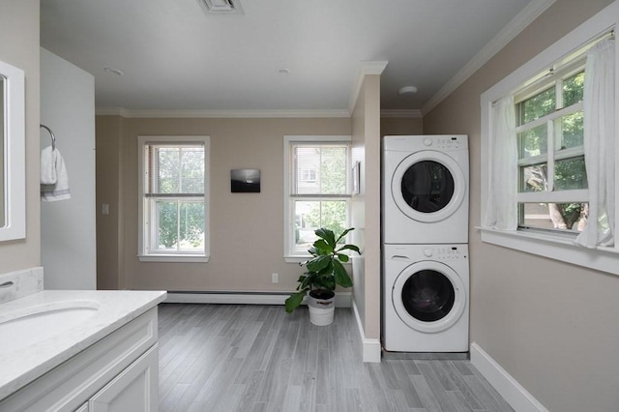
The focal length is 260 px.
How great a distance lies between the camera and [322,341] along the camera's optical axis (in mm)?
2510

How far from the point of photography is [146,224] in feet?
11.4

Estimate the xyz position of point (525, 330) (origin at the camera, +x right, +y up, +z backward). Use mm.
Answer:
(1352, -777, -1650)

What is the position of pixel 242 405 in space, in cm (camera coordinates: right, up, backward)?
(-44, -130, -172)

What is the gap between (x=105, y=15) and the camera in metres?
1.69

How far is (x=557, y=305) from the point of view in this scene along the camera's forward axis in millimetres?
1433

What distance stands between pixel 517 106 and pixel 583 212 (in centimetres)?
87

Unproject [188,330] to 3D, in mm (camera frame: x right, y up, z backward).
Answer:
(-1265, -1295, -2750)

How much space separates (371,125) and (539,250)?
1421 mm

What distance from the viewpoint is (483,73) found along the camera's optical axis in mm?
2105

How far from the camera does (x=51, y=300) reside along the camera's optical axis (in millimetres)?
1104

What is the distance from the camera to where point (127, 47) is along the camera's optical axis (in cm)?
204

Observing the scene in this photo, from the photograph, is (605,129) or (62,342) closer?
(62,342)

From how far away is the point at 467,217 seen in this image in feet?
7.39

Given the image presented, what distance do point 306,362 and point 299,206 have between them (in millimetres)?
1834

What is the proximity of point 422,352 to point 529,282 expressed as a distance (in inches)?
42.0

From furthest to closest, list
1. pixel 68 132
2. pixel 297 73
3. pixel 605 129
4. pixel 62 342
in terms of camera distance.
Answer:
pixel 297 73, pixel 68 132, pixel 605 129, pixel 62 342

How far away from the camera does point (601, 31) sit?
1192 mm

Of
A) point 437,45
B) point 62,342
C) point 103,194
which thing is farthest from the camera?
point 103,194

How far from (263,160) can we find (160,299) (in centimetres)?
248

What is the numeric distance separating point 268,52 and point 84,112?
53.9 inches

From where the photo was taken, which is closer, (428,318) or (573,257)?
(573,257)

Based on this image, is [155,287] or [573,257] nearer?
[573,257]
